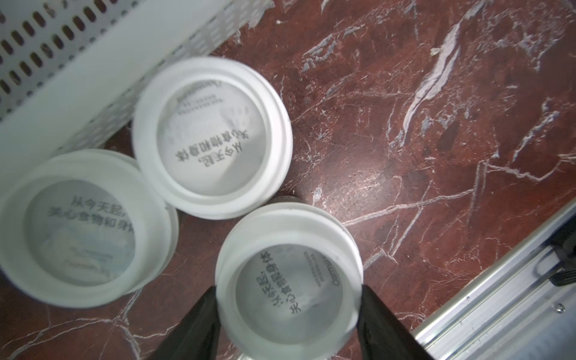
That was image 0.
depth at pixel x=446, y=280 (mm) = 203
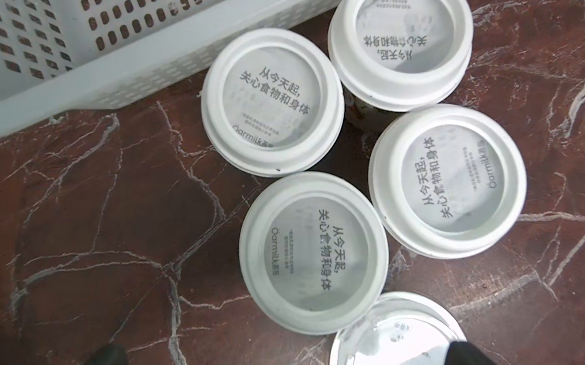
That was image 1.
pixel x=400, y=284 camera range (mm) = 237
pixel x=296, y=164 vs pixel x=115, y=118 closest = pixel x=296, y=164
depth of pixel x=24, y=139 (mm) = 239
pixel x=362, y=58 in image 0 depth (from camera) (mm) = 166
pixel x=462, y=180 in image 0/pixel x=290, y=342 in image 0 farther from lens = pixel x=462, y=180 in image 0
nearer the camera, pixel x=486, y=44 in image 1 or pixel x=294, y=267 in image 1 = pixel x=294, y=267 in image 1
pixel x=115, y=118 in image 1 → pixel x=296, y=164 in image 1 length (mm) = 151
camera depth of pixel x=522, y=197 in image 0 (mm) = 197
